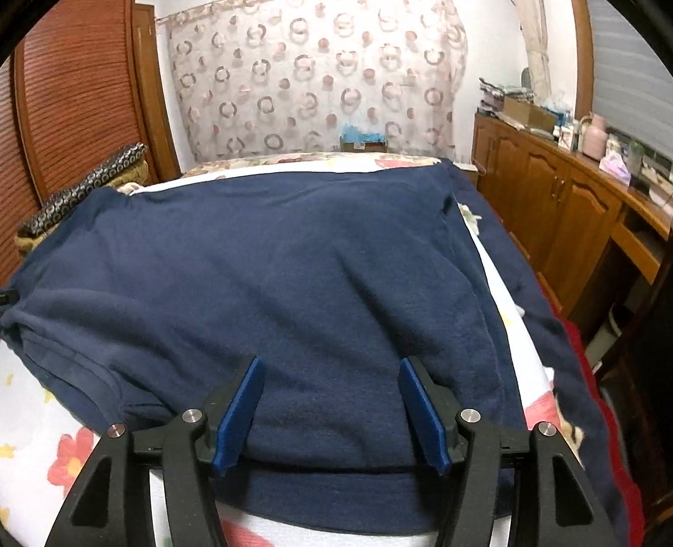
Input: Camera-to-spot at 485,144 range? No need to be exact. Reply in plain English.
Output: Estimated at 1605 millimetres.
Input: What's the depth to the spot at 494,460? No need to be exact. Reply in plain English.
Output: It's roughly 51 millimetres from the lens.
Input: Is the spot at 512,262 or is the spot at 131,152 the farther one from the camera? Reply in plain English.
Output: The spot at 512,262 is deeper.
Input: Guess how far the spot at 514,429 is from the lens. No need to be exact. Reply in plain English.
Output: About 63 millimetres.
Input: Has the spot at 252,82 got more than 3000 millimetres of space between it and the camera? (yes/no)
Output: no
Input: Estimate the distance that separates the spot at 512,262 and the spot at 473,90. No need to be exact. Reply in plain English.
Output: It comes to 1696 millimetres.
